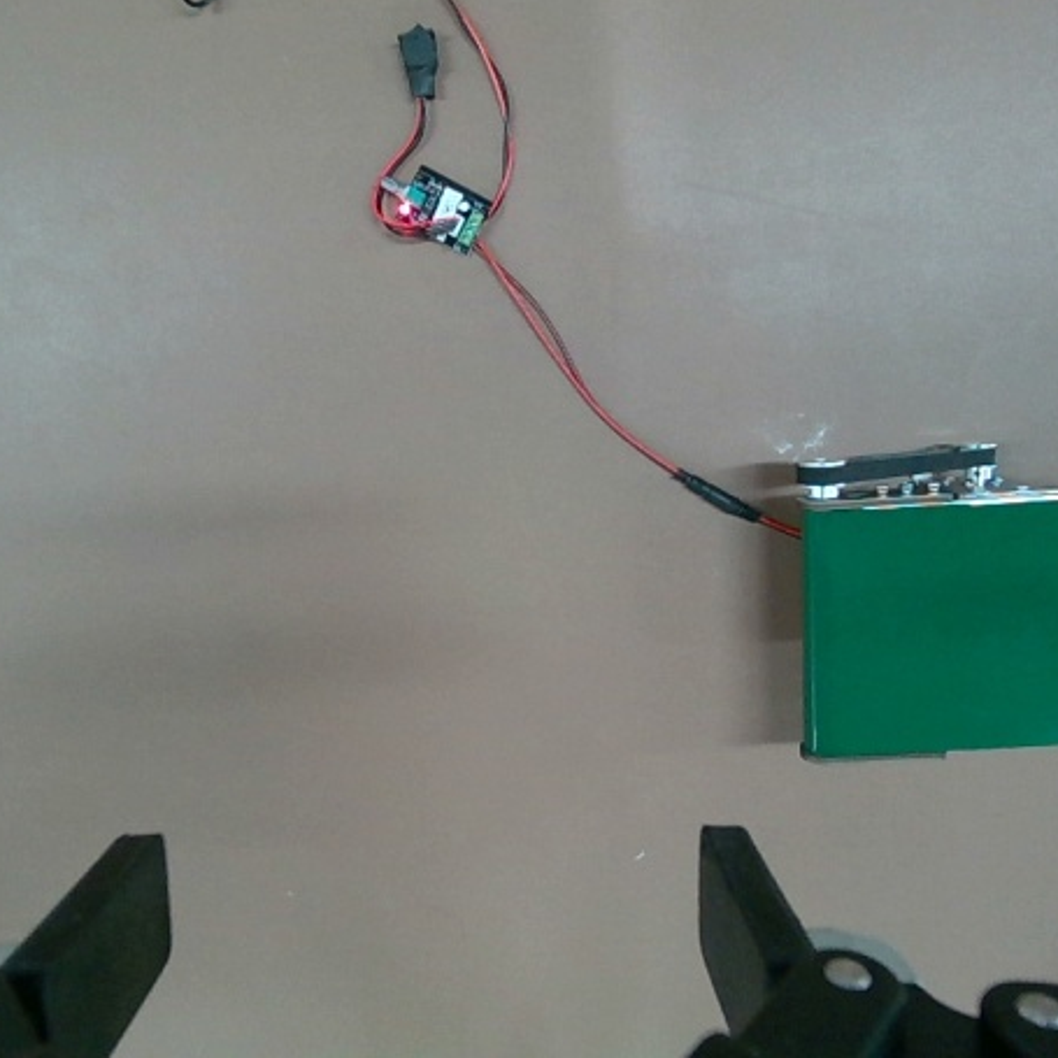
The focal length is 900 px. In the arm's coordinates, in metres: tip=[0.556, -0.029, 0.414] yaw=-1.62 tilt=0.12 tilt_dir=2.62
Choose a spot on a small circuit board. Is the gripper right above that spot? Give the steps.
Small circuit board: pixel (445, 203)
Spot straight below the gripper: (516, 478)
Gap right in the image ≈ -0.039 m
Gap up in the image ≈ 0.168 m
Image right, in the arm's axes = (cos(yaw), sin(yaw)) = (cos(-1.62), sin(-1.62)) = (-0.049, -0.999)
Image up, in the arm's axes = (-sin(yaw), cos(yaw)) = (0.999, -0.049)
Move = gap right × image right + gap up × image up = -0.039 × (-0.049, -0.999) + 0.168 × (0.999, -0.049) = (0.170, 0.031) m
New position = tip + move = (0.556, -0.029) + (0.170, 0.031) = (0.726, 0.002) m
Length of the move = √(0.170² + 0.031²) = 0.173 m
Lined up (within 0.02 m)? 0.173 ≥ 0.02, so no
